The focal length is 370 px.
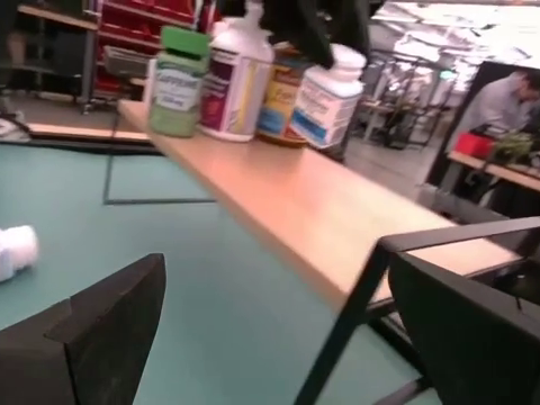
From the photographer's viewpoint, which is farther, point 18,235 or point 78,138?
point 78,138

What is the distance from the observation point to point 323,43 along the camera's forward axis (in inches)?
12.00

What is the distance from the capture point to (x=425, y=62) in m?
4.689

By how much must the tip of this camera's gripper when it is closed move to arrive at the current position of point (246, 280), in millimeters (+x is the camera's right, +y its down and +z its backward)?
(-30, 73, -318)

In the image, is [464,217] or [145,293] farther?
[464,217]

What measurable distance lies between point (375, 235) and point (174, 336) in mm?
192

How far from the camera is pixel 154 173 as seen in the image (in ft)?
2.086

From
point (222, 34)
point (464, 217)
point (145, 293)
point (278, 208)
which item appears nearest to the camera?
point (145, 293)

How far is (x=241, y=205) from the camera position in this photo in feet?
0.800

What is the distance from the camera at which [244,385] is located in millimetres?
292

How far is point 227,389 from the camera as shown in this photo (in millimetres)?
284

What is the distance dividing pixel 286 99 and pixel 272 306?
22.8 cm

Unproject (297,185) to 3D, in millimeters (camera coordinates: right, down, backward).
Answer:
(23, -15, -316)

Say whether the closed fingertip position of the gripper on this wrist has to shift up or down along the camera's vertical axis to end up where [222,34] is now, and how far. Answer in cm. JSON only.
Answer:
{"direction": "up", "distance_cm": 17.6}

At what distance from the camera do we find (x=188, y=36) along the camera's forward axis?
0.320 m

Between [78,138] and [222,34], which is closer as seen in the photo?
[222,34]

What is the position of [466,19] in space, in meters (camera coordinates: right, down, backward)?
(2.244, -2.101, -4.349)

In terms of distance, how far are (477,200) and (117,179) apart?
8.548 ft

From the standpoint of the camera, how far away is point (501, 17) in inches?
162.93

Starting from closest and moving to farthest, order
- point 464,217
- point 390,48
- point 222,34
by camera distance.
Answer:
point 222,34 < point 464,217 < point 390,48

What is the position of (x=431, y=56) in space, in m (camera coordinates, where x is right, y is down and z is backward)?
(1.979, -1.796, -4.640)

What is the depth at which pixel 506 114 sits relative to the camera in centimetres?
246.4

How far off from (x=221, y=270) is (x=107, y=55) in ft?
7.213

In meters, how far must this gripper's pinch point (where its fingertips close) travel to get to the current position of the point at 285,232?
0.116

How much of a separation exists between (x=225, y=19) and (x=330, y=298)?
268 mm

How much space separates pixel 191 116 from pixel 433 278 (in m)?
0.301

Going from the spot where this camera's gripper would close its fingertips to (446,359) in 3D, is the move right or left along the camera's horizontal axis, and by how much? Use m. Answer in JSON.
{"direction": "right", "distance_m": 0.038}
